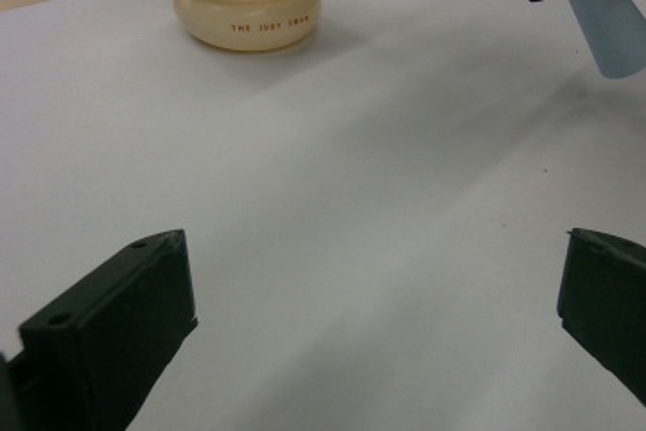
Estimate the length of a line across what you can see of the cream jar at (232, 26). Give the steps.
Physical size ≈ 8.7 cm
Endpoints: (185, 26), (314, 26)
Size in pixels = 314 − 185 = 129 px
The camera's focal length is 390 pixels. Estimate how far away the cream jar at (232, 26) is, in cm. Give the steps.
Depth = focal length × physical size / size in pixels = 390 × 8.7 / 129 = 26.3 cm
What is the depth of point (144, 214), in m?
0.17
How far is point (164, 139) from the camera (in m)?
0.21
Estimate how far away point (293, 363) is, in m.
0.14
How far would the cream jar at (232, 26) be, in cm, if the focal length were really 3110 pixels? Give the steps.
Depth = focal length × physical size / size in pixels = 3110 × 8.7 / 129 = 209.7 cm
